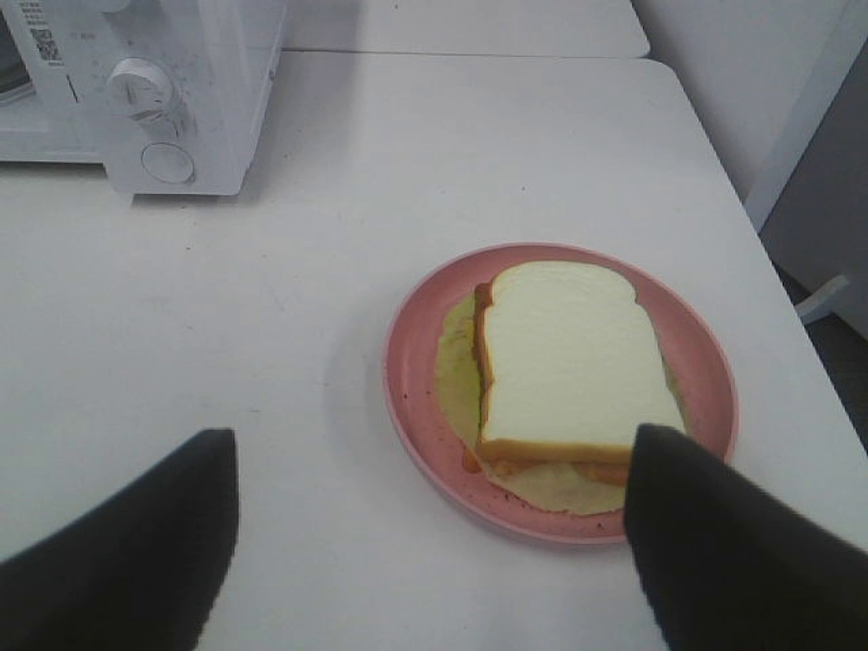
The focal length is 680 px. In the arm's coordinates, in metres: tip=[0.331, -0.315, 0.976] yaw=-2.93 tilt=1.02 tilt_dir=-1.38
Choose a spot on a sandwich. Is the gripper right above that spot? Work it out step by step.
Sandwich: at (570, 368)
Where the gripper would land: below the picture
Offset right in the picture ≈ 0.089 m
Offset up in the picture ≈ 0.149 m
Picture right, in the arm's axes = (cos(yaw), sin(yaw)) = (cos(-2.93), sin(-2.93)) = (-0.978, -0.210)
Picture up, in the arm's axes = (-sin(yaw), cos(yaw)) = (0.210, -0.978)
Move = offset right × picture right + offset up × picture up = 0.089 × (-0.978, -0.210) + 0.149 × (0.210, -0.978) = (-0.056, -0.164) m
Goal = tip + move = (0.331, -0.315) + (-0.056, -0.164) = (0.275, -0.479) m
Distance to move = √((-0.056)² + (-0.164)²) = 0.173 m
Lined up (within 0.02 m)? 0.173 ≥ 0.02, so no
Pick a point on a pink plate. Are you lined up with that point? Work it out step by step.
Pink plate: at (414, 368)
Where the gripper would land: below the picture
Offset right in the picture ≈ 0.005 m
Offset up in the picture ≈ 0.174 m
Picture right, in the arm's axes = (cos(yaw), sin(yaw)) = (cos(-2.93), sin(-2.93)) = (-0.978, -0.210)
Picture up, in the arm's axes = (-sin(yaw), cos(yaw)) = (0.210, -0.978)
Move = offset right × picture right + offset up × picture up = 0.005 × (-0.978, -0.210) + 0.174 × (0.210, -0.978) = (0.032, -0.171) m
Goal = tip + move = (0.331, -0.315) + (0.032, -0.171) = (0.363, -0.486) m
Distance to move = √(0.032² + (-0.171)²) = 0.174 m
Lined up (within 0.02 m)? 0.174 ≥ 0.02, so no
